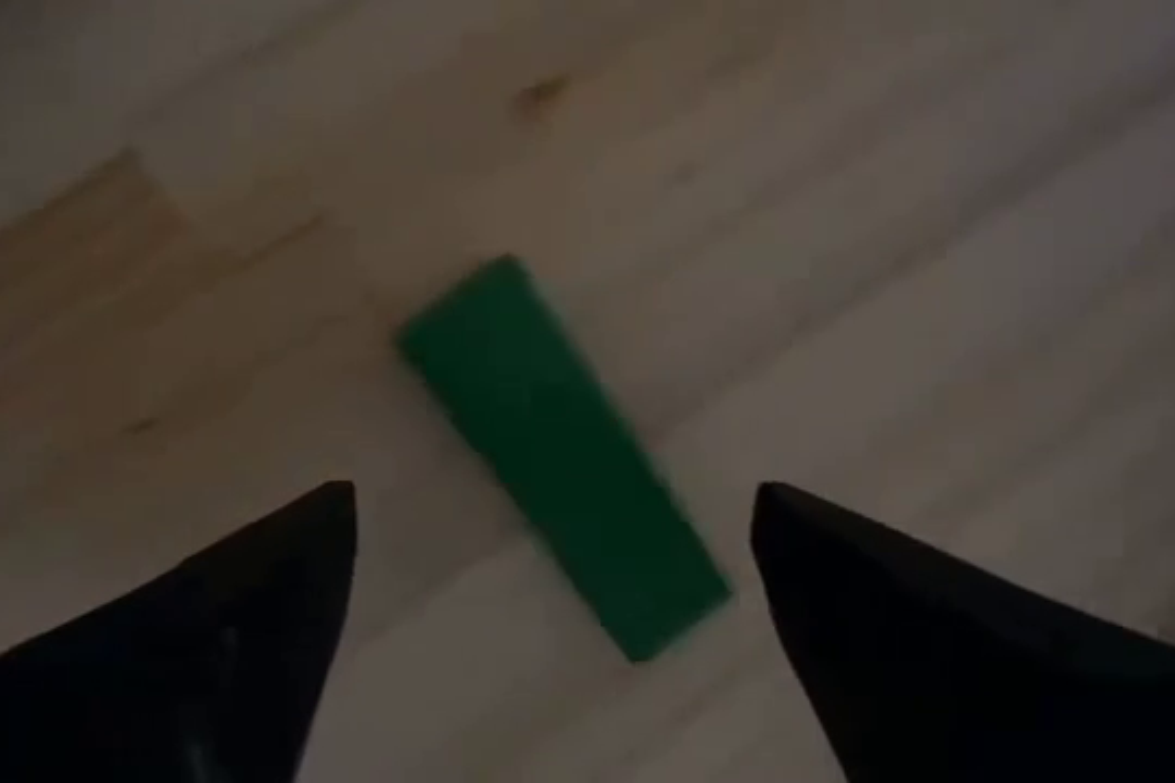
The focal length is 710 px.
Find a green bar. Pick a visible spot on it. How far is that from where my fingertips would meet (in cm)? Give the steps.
Where the fingertips would meet: pixel (567, 521), depth ≈ 11.0 cm
Green bar: pixel (558, 490), depth ≈ 13.0 cm
Ahead = object depth − fingertip depth = 13.0 − 11.0 = 2.0 cm
Right of the fingertips ≈ 0.0 cm
Down from the fingertips ≈ -0.2 cm
Distance = √(ahead² + right² + down²) = √(2.0² + 0.0² + (-0.2)²) = 2.0 cm
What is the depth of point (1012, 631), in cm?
6.2
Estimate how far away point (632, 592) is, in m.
0.14
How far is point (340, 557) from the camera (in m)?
0.10
